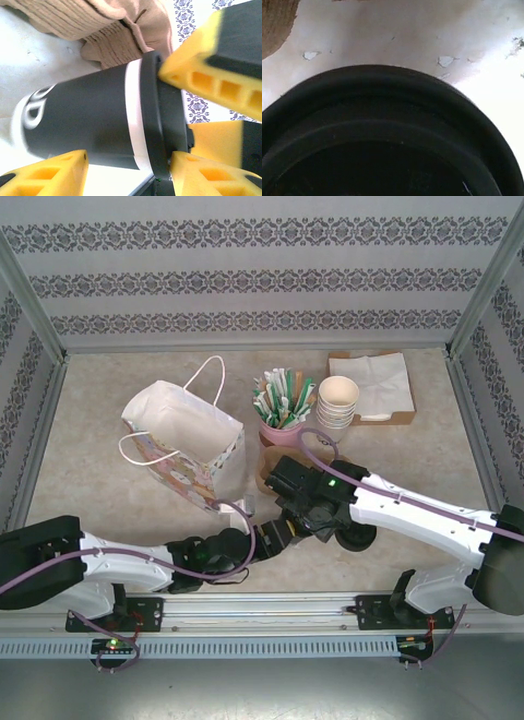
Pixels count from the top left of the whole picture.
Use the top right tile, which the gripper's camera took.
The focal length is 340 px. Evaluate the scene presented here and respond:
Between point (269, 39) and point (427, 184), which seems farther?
point (269, 39)

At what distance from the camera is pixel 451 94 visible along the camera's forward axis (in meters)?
0.089

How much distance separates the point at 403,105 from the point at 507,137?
5.18 inches

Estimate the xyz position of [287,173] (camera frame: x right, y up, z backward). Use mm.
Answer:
(-26, -19, -81)

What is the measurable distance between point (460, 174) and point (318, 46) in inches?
5.81

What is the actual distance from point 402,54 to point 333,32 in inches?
1.70

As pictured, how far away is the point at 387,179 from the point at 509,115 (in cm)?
13.3

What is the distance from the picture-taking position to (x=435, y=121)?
0.272 ft

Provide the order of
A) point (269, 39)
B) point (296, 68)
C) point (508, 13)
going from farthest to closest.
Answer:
point (296, 68) → point (508, 13) → point (269, 39)

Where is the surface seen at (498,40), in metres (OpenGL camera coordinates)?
(0.057, 0.031, -0.186)

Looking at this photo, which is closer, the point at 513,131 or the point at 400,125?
the point at 400,125

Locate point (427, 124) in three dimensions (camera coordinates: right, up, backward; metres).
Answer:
(0.008, -0.006, -0.079)

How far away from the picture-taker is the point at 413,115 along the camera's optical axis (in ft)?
0.265

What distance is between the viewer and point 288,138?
8.1cm

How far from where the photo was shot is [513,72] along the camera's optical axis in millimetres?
189

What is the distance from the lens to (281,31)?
15.0 centimetres

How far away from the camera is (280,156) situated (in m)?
0.078

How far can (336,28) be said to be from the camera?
0.199m

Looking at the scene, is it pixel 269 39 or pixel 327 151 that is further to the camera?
pixel 269 39

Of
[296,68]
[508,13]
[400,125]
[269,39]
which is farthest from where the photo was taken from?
[296,68]

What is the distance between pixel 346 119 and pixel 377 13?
0.419 ft

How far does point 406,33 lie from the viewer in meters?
0.193
